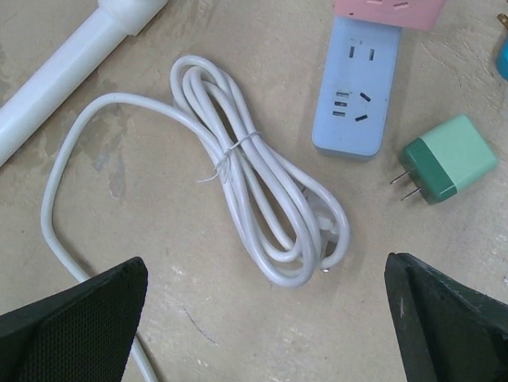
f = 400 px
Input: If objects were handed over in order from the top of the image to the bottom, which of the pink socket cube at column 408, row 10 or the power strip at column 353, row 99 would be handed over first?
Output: The pink socket cube.
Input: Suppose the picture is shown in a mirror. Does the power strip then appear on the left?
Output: Yes.
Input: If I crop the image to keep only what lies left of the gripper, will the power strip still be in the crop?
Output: No.
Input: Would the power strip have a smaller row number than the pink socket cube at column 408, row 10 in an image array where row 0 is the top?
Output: No.
